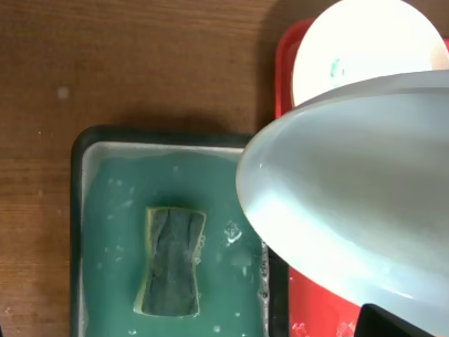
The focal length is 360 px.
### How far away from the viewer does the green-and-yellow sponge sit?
About 29.3cm.

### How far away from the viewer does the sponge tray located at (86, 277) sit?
About 31.2cm.

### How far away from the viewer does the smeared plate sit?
About 38.9cm.

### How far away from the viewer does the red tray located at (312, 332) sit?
About 35.6cm.

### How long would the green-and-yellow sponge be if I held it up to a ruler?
About 8.9cm.

